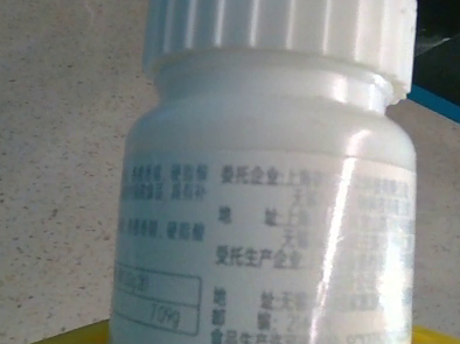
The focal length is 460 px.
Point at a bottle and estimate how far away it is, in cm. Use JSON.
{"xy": [267, 188], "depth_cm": 5.0}
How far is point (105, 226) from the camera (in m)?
0.345
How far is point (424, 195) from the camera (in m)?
0.478
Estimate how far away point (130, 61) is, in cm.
48.9
